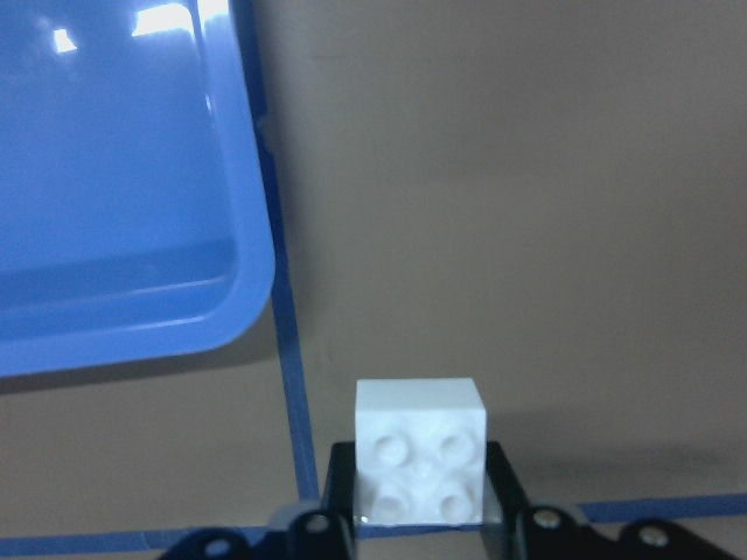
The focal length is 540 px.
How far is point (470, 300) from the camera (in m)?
0.236
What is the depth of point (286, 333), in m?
0.244
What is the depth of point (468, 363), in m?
0.239
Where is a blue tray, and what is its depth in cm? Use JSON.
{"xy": [135, 244], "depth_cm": 24.3}
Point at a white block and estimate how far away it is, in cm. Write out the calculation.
Location: (418, 426)
Edges: (421, 379), (421, 524)
Size in pixels = 524 − 379 = 145 px
True size ≈ 3.6 cm
Depth = focal length × true size ÷ size in pixels = 540 × 3.6 ÷ 145 = 13.4 cm
